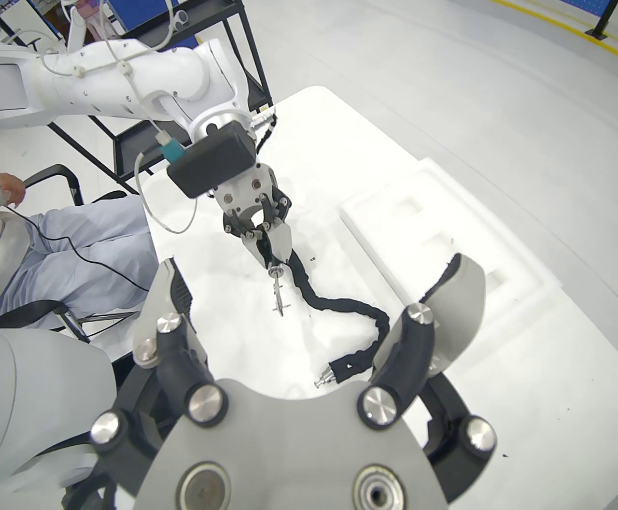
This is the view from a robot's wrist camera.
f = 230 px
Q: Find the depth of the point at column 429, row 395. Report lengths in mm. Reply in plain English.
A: I'd estimate 78 mm.
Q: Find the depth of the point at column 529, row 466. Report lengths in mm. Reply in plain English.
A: I'd estimate 264 mm.
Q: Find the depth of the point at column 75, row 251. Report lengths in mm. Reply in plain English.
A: I'd estimate 630 mm.
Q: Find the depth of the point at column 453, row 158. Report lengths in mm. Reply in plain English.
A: I'd estimate 1184 mm.
